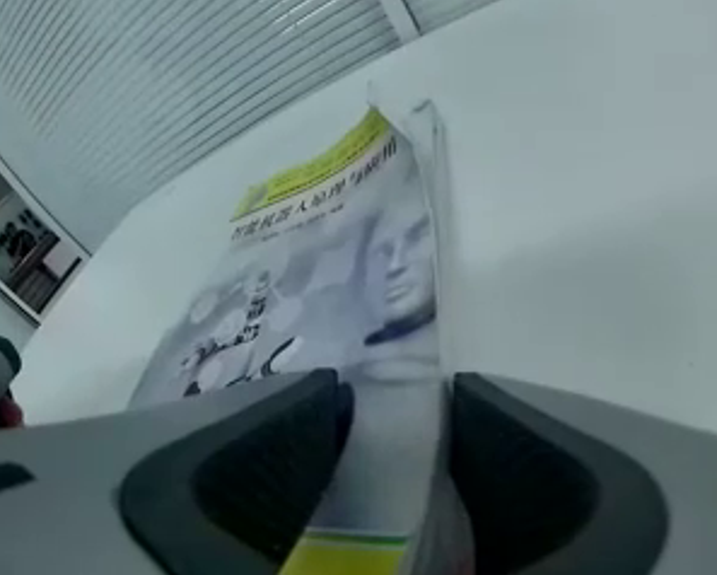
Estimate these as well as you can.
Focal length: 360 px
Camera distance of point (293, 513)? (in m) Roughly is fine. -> The distance from the camera to point (293, 513) is 0.10 meters.
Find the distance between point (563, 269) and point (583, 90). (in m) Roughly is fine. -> The vector from point (563, 269) to point (583, 90) has a length of 0.14 meters.
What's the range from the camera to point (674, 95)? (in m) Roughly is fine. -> Point (674, 95) appears at a camera distance of 0.13 meters.
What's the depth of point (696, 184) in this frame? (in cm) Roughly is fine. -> Seen from the camera, point (696, 184) lies at a depth of 11 centimeters.
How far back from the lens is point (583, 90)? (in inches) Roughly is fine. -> The z-distance from the camera to point (583, 90) is 7 inches.
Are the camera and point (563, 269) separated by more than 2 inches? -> yes
